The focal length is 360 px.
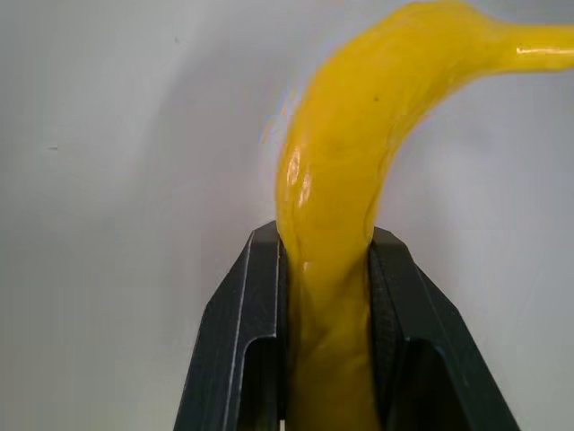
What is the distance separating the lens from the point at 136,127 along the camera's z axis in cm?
12.4

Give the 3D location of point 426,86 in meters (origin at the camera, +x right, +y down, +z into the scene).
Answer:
(0.032, -0.028, 0.077)

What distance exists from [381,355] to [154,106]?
112 mm

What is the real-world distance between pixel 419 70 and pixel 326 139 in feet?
0.088

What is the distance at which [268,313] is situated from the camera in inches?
2.28

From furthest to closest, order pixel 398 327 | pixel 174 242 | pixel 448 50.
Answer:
pixel 174 242 → pixel 448 50 → pixel 398 327

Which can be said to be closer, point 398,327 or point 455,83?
point 398,327

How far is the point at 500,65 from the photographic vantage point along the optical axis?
88 millimetres

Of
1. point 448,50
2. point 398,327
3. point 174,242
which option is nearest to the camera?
point 398,327

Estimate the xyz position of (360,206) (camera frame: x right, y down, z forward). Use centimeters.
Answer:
(1.5, -0.2, 7.0)

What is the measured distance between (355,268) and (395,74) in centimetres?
4.2

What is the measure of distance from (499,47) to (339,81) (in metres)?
0.044

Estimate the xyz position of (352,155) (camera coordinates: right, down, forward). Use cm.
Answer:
(1.4, -1.2, 7.1)

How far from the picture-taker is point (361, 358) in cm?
6.5

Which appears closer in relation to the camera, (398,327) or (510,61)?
(398,327)

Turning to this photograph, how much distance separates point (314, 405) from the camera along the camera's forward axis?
64 mm

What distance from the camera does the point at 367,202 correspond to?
0.230 feet

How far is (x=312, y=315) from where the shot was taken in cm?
6.6

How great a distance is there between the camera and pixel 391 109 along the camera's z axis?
73mm

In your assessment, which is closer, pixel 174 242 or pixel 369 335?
pixel 369 335

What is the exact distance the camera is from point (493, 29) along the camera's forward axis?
84mm
